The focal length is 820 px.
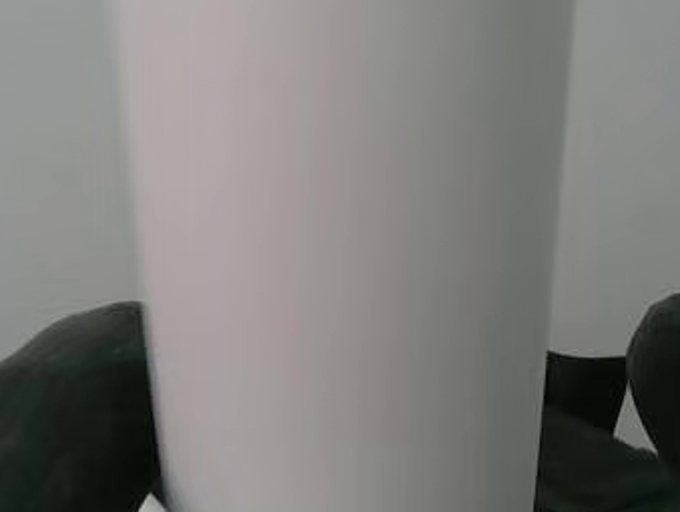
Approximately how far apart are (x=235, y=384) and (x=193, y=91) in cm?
2.4

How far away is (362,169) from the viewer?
0.200 ft

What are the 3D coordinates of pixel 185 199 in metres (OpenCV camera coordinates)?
(-0.013, -0.005, 0.067)

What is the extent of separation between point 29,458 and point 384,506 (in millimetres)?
29

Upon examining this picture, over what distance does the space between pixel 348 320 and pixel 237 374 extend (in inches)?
0.42

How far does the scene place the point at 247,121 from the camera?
0.06 meters

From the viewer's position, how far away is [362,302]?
63 millimetres

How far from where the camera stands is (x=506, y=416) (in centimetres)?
7.1

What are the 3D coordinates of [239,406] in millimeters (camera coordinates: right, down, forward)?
(-8, 12, 68)

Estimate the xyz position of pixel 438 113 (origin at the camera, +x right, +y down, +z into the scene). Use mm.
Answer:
(7, -10, 61)

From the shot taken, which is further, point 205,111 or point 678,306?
point 678,306

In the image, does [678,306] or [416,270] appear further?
[678,306]

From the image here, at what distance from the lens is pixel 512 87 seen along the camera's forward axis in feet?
0.20

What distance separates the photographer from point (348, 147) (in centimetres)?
6.1

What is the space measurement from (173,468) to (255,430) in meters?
0.01

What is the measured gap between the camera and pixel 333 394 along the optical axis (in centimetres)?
6.5

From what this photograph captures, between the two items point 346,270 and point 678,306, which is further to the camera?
point 678,306

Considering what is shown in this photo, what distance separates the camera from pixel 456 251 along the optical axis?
0.06m

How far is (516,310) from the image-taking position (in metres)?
0.07
